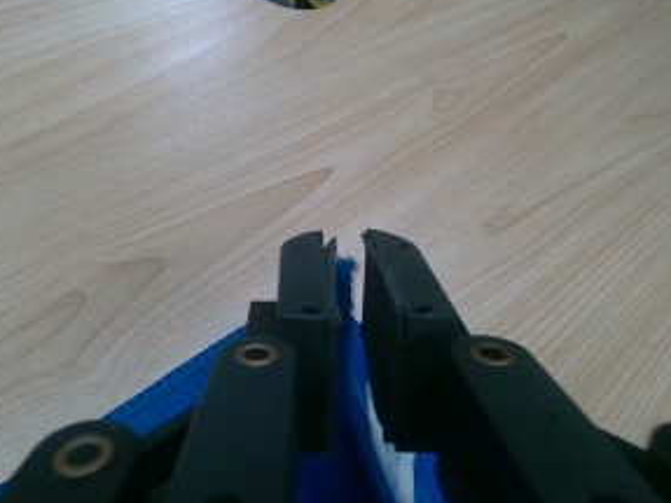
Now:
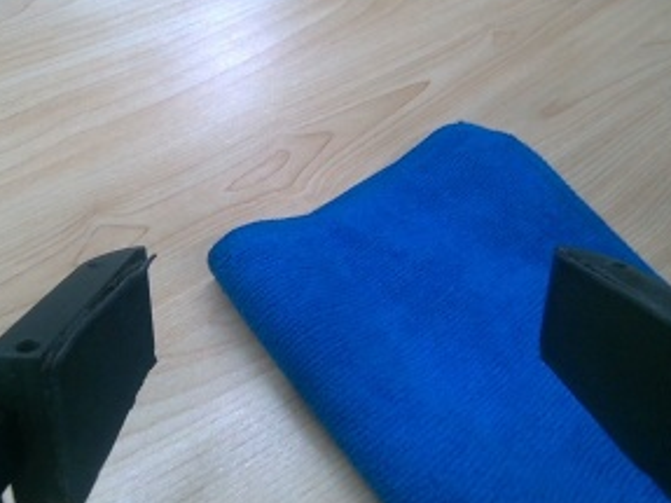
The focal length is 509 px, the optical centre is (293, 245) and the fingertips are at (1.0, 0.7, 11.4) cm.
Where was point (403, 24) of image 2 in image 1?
[312, 71]
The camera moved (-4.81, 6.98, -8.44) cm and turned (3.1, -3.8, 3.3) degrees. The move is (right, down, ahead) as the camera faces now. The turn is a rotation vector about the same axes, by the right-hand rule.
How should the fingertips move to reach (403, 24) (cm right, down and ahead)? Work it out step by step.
In image 1: (312, 71)
Lens distortion: small
With the camera's turn undone = (312, 71) rotated by (-3.1, 3.8, -3.3) degrees = (336, 99)
Shift in y = 99 - 24 = 75 px
Pixels from centre = 99 - 245 = -146 px
Depth = (focal length × move down - pixels from centre × move ahead) / shift = (509 × 6.98 - (-146) × (-8.44)) / 75 = (3552.82 - 1232.24) / 75 = 2320.58 / 75 = 30.9 cm
Right of the camera = (x - centre x) × depth / focal length = (403 - 293) × 30.9 / 509 = 6.7 cm
Down from the camera = (y - centre y) × depth / focal length = (24 - 245) × 30.9 / 509 = -13.4 cm
From the fingertips = (right, down, depth) - fingertips = (6.7, -13.4, 30.9) - (1.0, 0.7, 11.4) = (5.7, -14.1, 19.5) cm
If I closed now, would that point be between the fingertips? no
